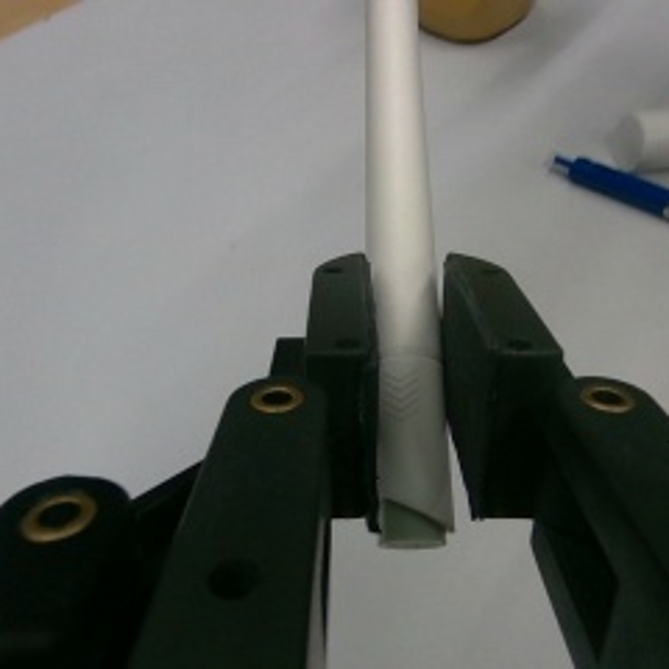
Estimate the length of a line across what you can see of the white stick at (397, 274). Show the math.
True span ≈ 1.1 cm
Edges: (366, 275), (435, 273)
Span in the image = √((435 - 366)² + (275 - 273)²) = 69 px
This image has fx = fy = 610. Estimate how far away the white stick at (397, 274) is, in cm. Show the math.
Depth = focal length × true span / span in the image = 610 × 1.1 / 69 = 9.7 cm
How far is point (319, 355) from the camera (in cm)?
7.8
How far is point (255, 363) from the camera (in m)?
0.214
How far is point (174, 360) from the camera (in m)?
0.215
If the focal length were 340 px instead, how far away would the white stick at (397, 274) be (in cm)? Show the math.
Depth = focal length × true span / span in the image = 340 × 1.1 / 69 = 5.4 cm
